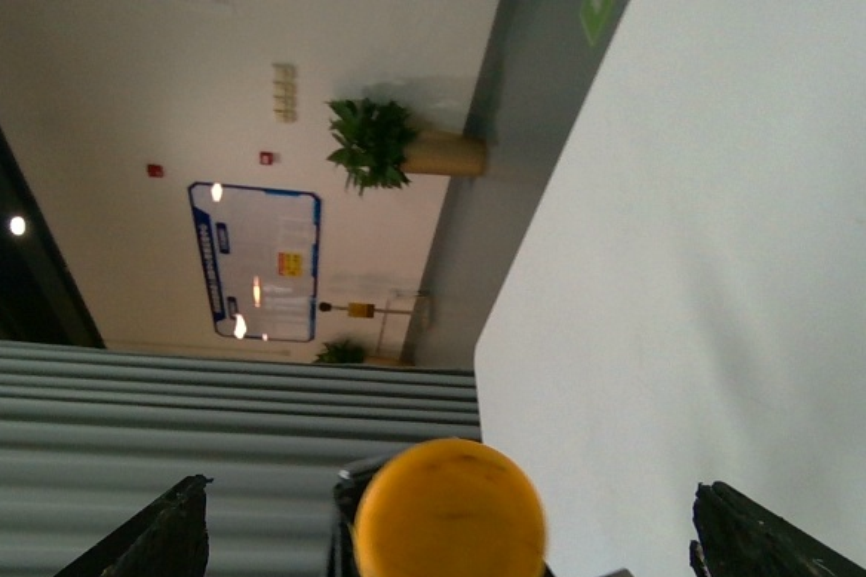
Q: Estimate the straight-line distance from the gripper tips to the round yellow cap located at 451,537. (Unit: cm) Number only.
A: 2.8
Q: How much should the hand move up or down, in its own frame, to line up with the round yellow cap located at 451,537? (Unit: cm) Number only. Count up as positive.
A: -2.4
